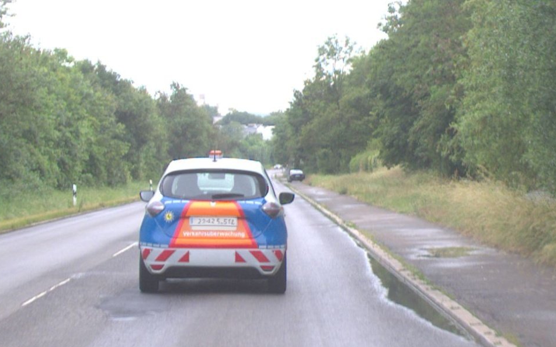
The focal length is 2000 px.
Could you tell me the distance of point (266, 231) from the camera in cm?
2419

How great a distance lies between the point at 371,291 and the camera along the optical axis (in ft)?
76.3

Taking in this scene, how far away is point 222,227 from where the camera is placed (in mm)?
21944

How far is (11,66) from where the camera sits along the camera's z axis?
70320 mm

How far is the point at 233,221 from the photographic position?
2196 cm

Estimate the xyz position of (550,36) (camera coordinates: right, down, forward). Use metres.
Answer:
(3.95, -1.98, 28.97)

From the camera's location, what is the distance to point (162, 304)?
20.4m

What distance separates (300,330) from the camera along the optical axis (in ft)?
58.1

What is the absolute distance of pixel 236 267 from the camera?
22.0 metres

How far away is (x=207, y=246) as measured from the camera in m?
21.9

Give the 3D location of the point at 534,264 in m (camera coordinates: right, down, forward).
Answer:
(3.41, 1.20, 26.54)
